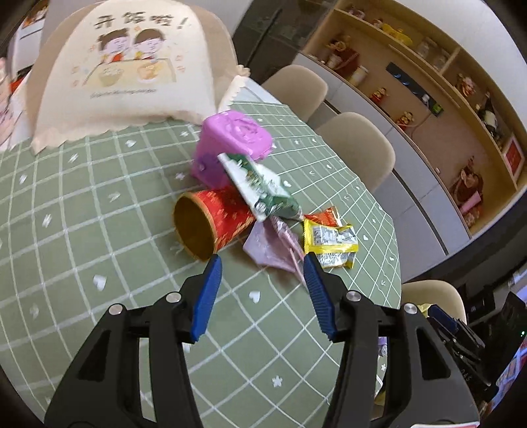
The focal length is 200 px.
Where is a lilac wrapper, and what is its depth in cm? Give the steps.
Position in the image: (270, 245)
Edge pixels: (272, 267), (288, 226)
Size in pixels = sqrt((288 - 272)**2 + (267 - 226)**2) = 44 px
Real size ~ 5.8 cm
Depth = focal length * real size / size in pixels = 200 * 5.8 / 44 = 26.4 cm
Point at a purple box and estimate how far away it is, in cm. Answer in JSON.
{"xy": [230, 145], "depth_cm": 21.3}
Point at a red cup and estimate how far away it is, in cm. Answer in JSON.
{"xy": [210, 224], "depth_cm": 17.3}
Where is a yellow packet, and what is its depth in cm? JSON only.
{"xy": [331, 245], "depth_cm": 28.4}
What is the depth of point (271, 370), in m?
0.172
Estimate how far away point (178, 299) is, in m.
0.073
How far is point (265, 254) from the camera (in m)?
0.245
